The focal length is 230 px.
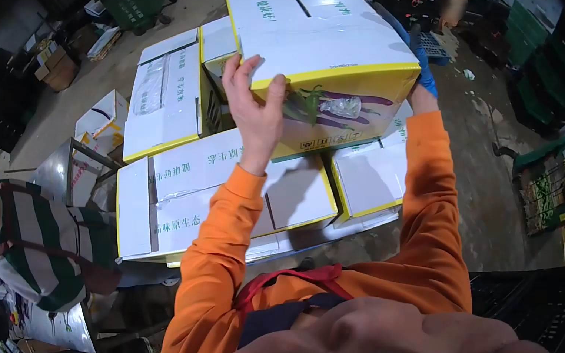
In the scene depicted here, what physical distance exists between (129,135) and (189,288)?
1.876 ft

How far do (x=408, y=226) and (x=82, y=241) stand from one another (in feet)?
3.252

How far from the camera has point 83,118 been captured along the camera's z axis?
1584 mm

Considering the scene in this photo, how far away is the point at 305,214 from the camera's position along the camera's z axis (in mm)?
490

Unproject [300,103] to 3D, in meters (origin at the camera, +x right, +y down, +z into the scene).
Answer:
(0.028, -0.110, 0.331)

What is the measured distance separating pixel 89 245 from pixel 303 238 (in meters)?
0.799

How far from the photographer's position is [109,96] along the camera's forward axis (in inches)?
64.35

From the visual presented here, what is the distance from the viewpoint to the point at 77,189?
3.509 ft

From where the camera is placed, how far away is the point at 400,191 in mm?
496

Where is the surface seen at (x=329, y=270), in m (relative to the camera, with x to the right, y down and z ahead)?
(0.079, 0.152, 0.343)

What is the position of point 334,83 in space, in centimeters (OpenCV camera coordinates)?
(7.5, -13.2, 29.9)

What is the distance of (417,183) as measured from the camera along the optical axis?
0.360 metres

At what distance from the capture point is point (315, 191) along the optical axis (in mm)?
505

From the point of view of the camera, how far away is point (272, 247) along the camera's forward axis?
73.4cm

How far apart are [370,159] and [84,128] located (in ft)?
8.459

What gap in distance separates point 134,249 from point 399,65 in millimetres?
684

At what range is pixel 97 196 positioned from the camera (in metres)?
1.400
